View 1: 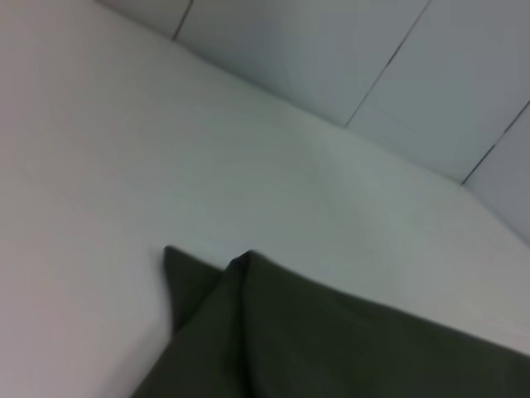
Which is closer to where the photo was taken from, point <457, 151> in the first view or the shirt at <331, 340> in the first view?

shirt at <331, 340> in the first view

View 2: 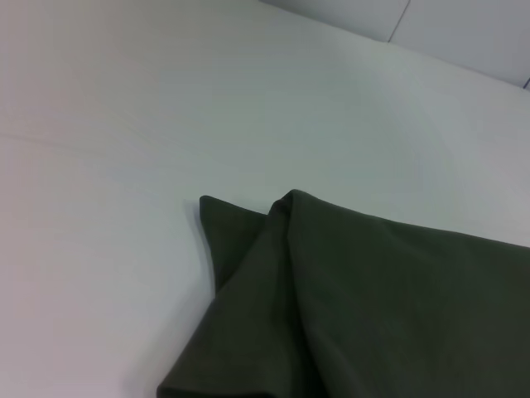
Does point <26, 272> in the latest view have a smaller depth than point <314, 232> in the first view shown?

yes

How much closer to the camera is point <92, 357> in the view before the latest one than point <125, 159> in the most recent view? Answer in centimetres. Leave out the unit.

9.1

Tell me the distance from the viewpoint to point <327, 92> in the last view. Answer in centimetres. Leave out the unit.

61.5

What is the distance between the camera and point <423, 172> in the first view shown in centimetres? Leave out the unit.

111.7

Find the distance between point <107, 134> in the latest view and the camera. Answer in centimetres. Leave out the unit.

36.4

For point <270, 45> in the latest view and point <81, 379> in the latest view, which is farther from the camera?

point <270, 45> in the latest view

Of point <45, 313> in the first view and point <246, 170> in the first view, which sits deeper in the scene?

point <246, 170> in the first view

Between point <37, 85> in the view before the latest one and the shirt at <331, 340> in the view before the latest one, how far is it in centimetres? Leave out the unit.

34.8

